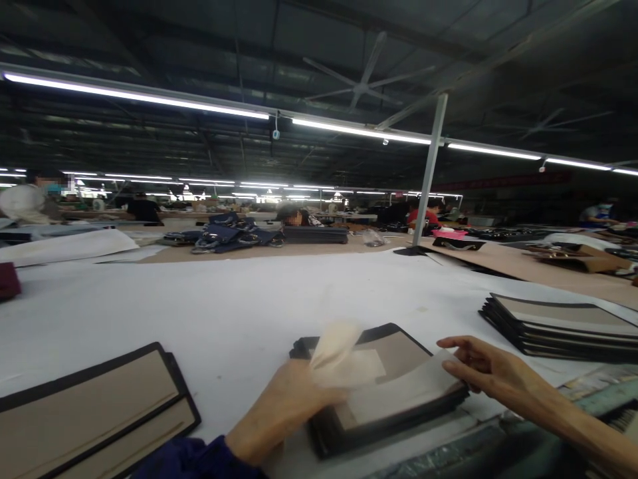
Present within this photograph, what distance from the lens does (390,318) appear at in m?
0.484

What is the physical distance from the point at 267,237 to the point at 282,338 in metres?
1.005

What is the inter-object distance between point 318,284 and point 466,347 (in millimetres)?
466

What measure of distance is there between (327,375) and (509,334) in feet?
1.328

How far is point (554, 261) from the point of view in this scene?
36.38 inches

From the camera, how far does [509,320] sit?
41.2 cm

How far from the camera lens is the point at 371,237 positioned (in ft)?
4.821

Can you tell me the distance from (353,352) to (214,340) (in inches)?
10.93

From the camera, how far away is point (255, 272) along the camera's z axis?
80.6 cm

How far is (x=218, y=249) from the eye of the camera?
3.676 ft

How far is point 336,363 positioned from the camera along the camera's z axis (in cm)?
24.2

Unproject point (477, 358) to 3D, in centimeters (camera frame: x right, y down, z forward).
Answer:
(20.9, 20.7, 26.5)

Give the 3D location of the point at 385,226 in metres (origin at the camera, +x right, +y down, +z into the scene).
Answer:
(0.766, -0.203, 2.396)

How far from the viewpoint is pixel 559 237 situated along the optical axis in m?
1.539

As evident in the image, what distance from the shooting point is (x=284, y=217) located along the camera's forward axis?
183.2 cm

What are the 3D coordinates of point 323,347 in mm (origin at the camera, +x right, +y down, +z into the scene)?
(5, 173, 247)
